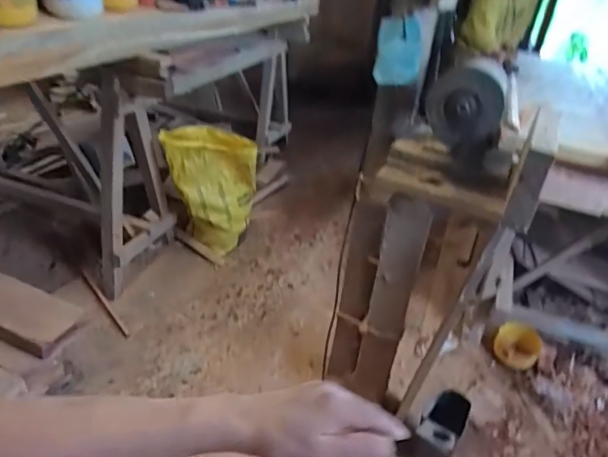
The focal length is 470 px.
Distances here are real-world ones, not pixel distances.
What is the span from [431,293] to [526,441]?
81.9cm

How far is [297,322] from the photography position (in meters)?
1.817

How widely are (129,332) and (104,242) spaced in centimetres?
38.8

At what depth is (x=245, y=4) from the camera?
2110mm

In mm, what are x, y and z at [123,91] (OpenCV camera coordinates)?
(-562, -426, 1458)

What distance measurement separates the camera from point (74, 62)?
1.152 m

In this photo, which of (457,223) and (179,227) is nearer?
(179,227)

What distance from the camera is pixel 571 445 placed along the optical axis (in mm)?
1573

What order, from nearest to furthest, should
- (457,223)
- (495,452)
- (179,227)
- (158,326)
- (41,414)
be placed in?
(41,414) < (495,452) < (158,326) < (179,227) < (457,223)

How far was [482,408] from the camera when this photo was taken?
1.683m

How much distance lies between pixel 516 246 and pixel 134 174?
1847 mm

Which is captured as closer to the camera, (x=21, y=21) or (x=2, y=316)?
(x=21, y=21)

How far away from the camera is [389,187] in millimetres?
1031

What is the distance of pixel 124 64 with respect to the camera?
4.408 feet

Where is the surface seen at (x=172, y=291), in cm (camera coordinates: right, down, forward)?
(-51.9, 25.0, 185.0)

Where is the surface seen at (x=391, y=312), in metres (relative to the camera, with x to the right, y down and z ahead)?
(0.254, 0.244, 1.362)

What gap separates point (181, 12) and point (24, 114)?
1367mm

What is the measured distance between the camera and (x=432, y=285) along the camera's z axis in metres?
2.342

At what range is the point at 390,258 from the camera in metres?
1.274

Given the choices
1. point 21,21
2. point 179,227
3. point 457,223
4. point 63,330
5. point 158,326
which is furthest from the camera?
point 457,223

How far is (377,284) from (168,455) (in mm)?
1008

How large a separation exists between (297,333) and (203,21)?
125.7 cm

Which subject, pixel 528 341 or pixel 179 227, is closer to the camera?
pixel 528 341
